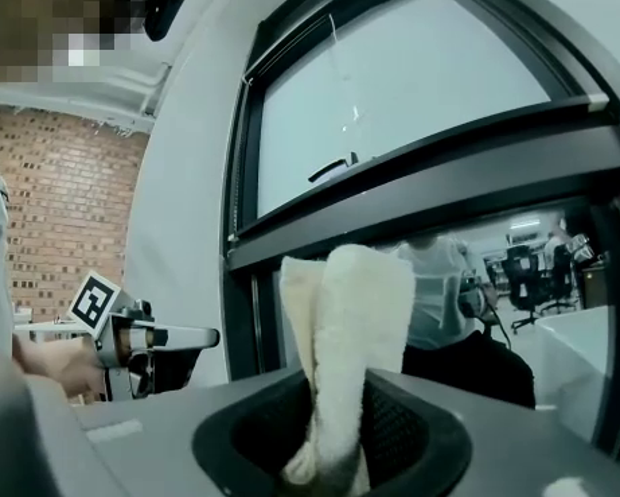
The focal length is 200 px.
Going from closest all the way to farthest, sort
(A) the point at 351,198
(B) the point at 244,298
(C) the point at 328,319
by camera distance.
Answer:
(C) the point at 328,319 < (A) the point at 351,198 < (B) the point at 244,298

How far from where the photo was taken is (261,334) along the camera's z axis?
2.117ft

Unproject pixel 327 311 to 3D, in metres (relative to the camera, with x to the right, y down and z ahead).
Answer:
(0.008, 0.029, 0.089)

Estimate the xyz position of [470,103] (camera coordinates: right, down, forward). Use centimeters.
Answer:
(29.5, -29.2, 27.9)

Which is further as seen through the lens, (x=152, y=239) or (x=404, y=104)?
(x=152, y=239)

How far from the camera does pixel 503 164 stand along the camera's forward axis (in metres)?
0.182

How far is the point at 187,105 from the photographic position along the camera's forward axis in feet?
2.048

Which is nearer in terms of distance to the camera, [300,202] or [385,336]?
[385,336]

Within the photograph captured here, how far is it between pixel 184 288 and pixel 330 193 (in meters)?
0.472

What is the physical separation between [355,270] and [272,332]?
0.668 m

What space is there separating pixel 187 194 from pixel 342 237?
516 millimetres

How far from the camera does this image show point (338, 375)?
78 millimetres

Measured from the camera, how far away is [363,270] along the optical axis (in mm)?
95

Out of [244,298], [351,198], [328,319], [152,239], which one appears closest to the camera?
[328,319]

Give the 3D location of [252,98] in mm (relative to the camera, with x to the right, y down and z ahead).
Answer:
(-257, -629, 765)

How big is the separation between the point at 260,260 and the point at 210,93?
2.426 ft

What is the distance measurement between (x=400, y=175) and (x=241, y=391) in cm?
32.5

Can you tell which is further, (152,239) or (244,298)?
(244,298)

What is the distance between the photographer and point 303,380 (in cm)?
8.5

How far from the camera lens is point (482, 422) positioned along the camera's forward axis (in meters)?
0.033

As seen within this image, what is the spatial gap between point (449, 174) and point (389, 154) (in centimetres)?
9.7

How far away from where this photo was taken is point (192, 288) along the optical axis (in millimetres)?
548

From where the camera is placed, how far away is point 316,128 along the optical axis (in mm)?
551
